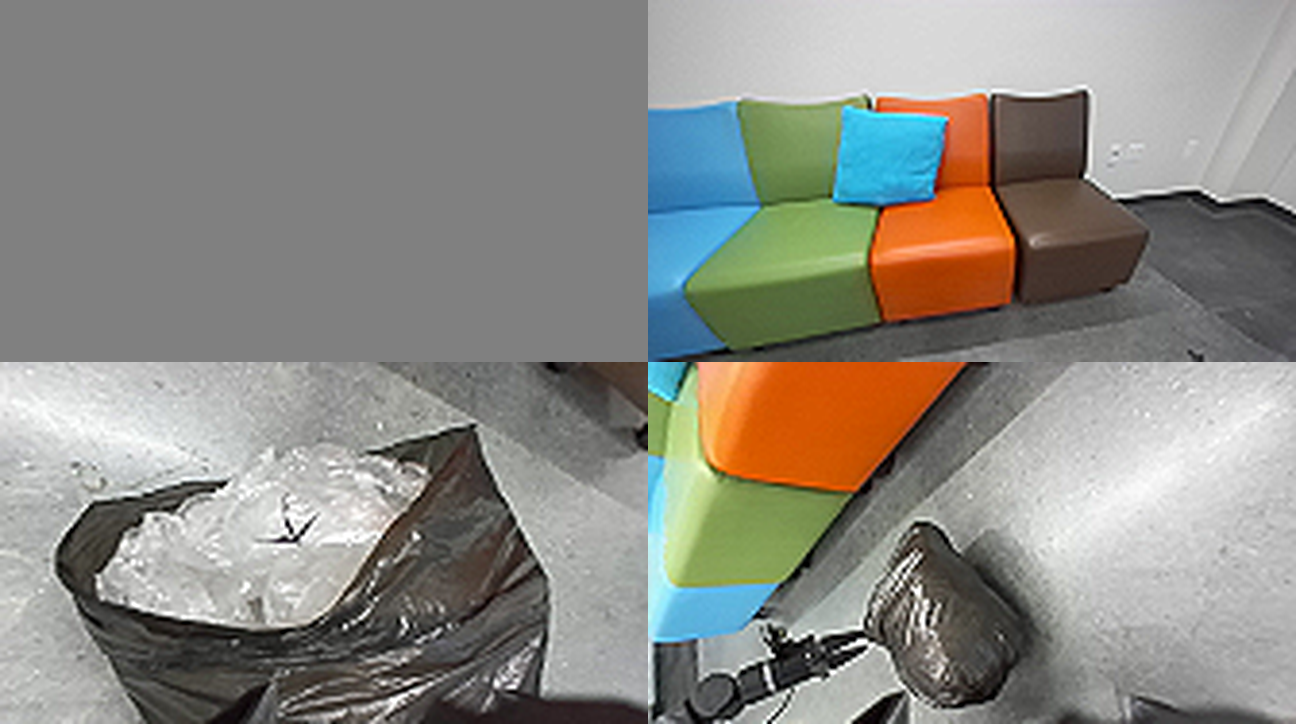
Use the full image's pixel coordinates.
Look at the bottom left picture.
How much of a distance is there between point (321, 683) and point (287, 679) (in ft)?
0.05

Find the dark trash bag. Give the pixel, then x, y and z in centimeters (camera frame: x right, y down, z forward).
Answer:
[426, 595], at (4.8, 2.4, 16.4)

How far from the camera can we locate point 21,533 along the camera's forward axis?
27.9 centimetres

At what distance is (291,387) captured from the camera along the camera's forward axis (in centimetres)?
39.8

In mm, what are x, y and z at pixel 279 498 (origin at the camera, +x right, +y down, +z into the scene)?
(-21, -21, 167)

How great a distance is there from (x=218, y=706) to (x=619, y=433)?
1069 millimetres

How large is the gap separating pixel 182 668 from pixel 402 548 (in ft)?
0.40

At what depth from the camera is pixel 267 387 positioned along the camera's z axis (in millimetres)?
385

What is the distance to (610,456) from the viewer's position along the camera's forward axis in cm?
81.6

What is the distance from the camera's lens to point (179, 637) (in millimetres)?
145

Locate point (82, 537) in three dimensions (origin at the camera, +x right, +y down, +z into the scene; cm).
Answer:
(-13.6, -0.3, 19.7)

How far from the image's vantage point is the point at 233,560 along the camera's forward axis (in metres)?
0.16

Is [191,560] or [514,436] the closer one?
[191,560]

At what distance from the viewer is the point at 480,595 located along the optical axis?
0.19 m

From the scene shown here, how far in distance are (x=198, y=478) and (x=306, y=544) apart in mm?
230

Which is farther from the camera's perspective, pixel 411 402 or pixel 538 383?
pixel 538 383

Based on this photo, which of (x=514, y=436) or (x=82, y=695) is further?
(x=514, y=436)

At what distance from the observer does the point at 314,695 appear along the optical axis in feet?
0.54
